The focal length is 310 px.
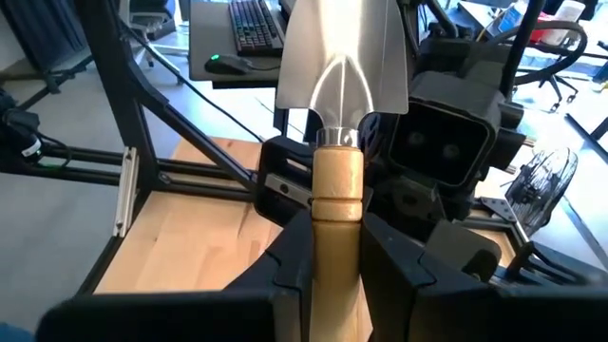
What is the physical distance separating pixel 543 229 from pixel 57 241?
258.5 cm

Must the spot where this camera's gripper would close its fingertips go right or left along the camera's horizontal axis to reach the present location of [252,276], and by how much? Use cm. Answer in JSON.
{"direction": "left", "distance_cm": 2.2}

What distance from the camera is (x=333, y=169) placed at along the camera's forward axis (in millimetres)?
98

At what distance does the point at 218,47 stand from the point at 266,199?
837 millimetres

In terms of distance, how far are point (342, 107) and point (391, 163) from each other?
0.274ft

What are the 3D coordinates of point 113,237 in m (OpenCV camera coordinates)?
(-0.330, 0.111, 0.515)

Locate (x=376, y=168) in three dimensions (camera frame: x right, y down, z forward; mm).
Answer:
(38, -1, 178)

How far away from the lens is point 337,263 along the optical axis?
3.82 inches

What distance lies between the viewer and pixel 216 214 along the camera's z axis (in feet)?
1.894

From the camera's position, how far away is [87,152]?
627mm

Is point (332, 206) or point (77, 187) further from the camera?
point (77, 187)

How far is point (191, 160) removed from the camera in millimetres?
654

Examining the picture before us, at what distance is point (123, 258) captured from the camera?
0.491m

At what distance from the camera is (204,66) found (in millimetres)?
824

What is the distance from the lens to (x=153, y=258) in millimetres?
498

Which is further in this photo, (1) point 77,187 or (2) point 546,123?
(2) point 546,123

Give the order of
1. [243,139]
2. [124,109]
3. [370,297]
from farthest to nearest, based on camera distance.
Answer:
1. [243,139]
2. [124,109]
3. [370,297]

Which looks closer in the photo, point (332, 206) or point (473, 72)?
point (332, 206)

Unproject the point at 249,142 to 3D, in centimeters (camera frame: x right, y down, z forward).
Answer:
(-14.3, -6.7, 73.1)

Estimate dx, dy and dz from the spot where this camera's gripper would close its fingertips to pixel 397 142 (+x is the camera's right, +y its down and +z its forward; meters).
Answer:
(0.038, -0.035, 0.062)

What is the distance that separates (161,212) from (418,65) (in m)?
0.517

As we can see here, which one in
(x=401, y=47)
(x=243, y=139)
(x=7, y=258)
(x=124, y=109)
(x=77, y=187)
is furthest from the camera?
(x=77, y=187)

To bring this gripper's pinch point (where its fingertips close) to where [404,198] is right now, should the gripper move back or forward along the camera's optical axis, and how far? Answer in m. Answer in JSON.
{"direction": "forward", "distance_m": 0.059}

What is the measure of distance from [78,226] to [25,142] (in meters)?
1.130

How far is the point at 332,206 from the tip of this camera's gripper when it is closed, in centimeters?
1.5

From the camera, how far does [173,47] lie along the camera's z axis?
278.3 cm

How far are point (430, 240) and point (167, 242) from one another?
0.490 meters
